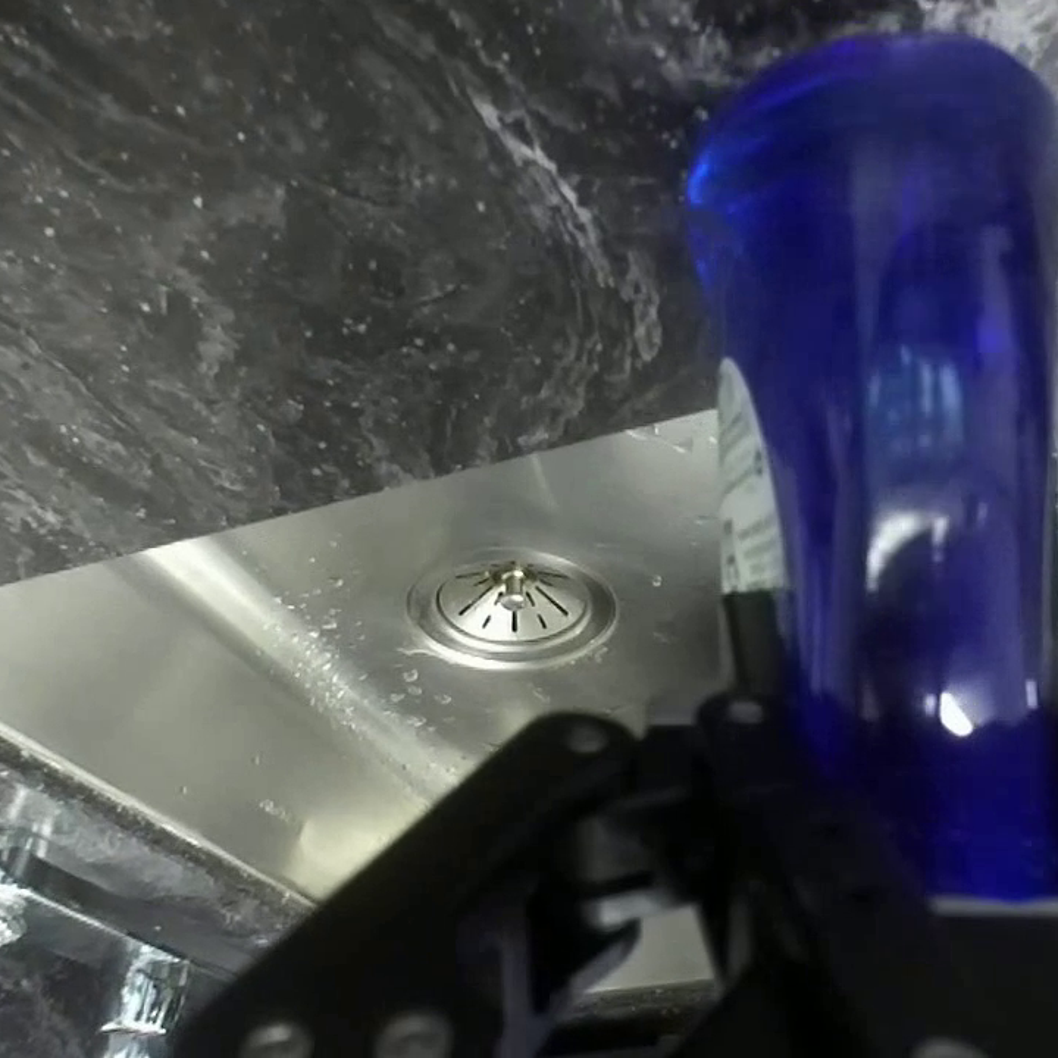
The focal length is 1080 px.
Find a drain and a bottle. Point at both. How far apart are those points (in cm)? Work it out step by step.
Drain: pixel (510, 607), depth ~ 59.5 cm
Bottle: pixel (876, 166), depth ~ 12.5 cm
Offset across the image ~ 14.6 cm
Depth offset = 59.5 - 12.5 = 47.0 cm
Distance = sqrt(offset across the image**2 + depth offset**2) = sqrt(14.6**2 + 47.0**2) = 49.2 cm
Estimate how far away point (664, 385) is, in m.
0.267
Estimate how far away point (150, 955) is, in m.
0.539
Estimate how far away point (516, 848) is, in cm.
10.0
